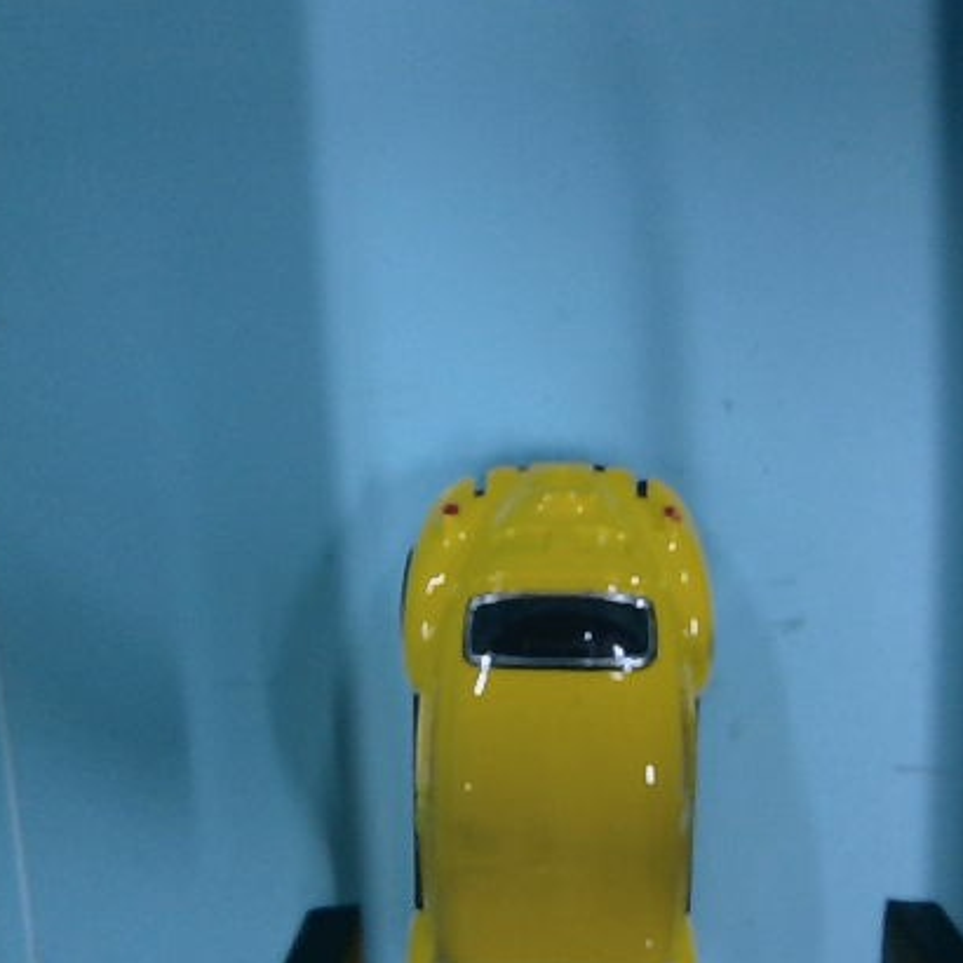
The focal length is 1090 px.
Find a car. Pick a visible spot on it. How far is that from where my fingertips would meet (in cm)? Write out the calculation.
Where the fingertips would meet: pixel (620, 955), depth ~ 16.0 cm
Car: pixel (557, 583), depth ~ 15.0 cm
Ahead = object depth - fingertip depth = 15.0 - 16.0 = -1.0 cm
Right of the fingertips ~ -0.9 cm
Down from the fingertips ~ -5.5 cm
Straight-line distance = sqrt(ahead**2 + right**2 + down**2) = sqrt((-1.0)**2 + (-0.9)**2 + (-5.5)**2) = 5.7 cm
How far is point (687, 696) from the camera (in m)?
0.151
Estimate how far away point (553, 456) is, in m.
0.175
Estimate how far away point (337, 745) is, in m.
0.182
